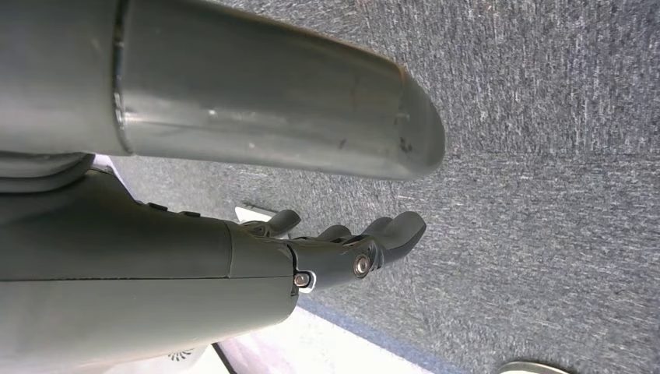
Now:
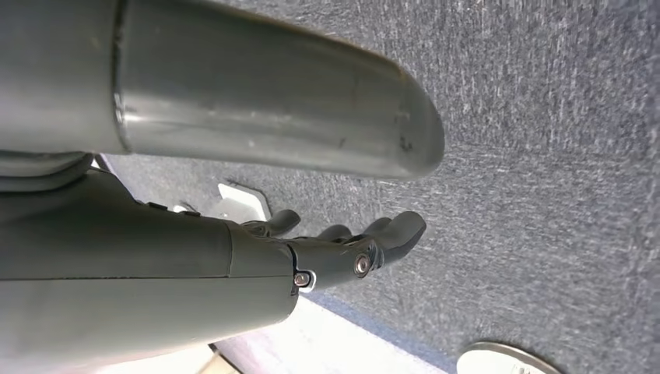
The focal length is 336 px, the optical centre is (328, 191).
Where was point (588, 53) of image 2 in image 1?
[609, 50]
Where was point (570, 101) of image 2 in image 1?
[595, 101]
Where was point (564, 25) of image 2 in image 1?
[582, 23]
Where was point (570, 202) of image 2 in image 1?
[602, 207]
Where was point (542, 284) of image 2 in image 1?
[579, 297]
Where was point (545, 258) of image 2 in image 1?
[580, 268]
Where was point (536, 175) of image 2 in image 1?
[563, 180]
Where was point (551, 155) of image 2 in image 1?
[578, 158]
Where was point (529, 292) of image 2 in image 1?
[565, 306]
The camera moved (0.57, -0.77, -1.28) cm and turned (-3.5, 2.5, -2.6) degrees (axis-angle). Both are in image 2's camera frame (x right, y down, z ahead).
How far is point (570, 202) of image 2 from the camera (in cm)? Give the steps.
Same point in image 1: (602, 207)
Lens distortion: small
Corrected for the turn = (602, 207) rotated by (3.5, -2.5, 2.6) degrees = (577, 198)
Parallax in x = 577 − 570 = 7 px, too small to triangulate
Depth ≈ 62.8 cm
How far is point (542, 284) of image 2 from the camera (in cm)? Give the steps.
Same point in image 1: (579, 297)
Lens distortion: small
Corrected for the turn = (579, 297) rotated by (3.5, -2.5, 2.6) degrees = (548, 282)
Parallax in x = 548 − 542 = 6 px, too small to triangulate
Depth ≈ 76.2 cm
